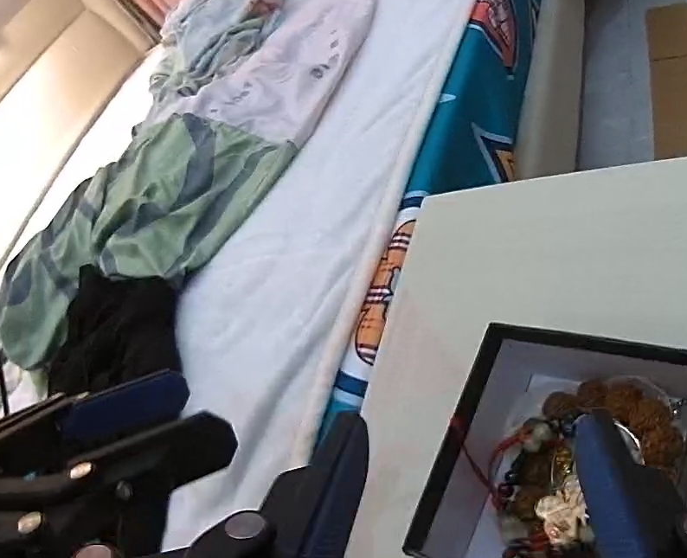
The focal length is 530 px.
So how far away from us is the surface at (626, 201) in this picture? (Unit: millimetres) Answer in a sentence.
The surface at (626, 201) appears at a camera distance of 301mm.

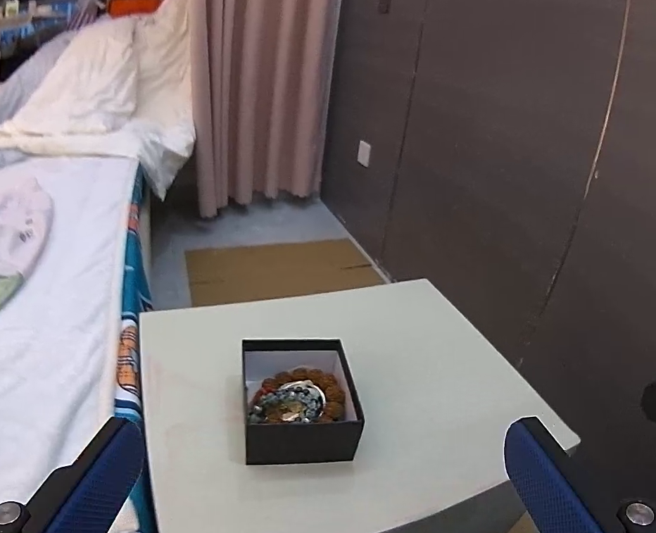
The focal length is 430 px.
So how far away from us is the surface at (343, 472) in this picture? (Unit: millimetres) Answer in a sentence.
The surface at (343, 472) appears at a camera distance of 372mm.

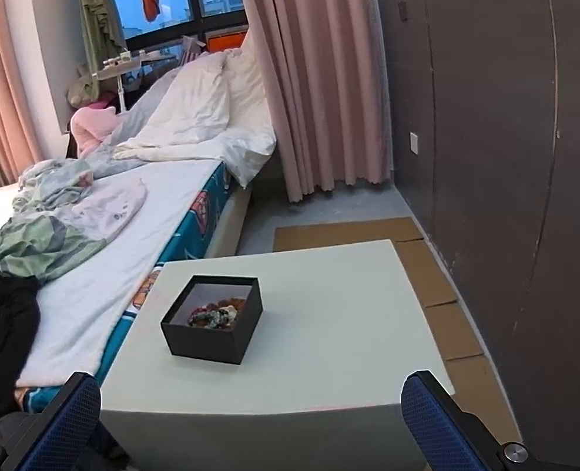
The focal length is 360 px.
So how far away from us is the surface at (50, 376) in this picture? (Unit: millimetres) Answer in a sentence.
The surface at (50, 376) appears at a camera distance of 421mm.

